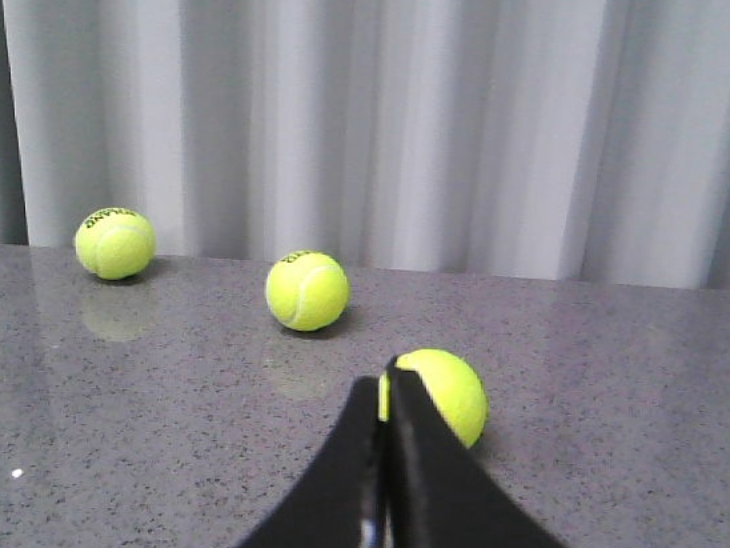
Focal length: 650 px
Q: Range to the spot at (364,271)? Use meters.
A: 0.687 m
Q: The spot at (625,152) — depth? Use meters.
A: 0.671 m
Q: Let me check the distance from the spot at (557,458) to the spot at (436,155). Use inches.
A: 13.2 in
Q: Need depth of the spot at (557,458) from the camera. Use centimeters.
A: 41.7 cm
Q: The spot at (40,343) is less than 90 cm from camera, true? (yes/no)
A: yes
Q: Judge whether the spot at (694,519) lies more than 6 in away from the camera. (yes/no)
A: yes
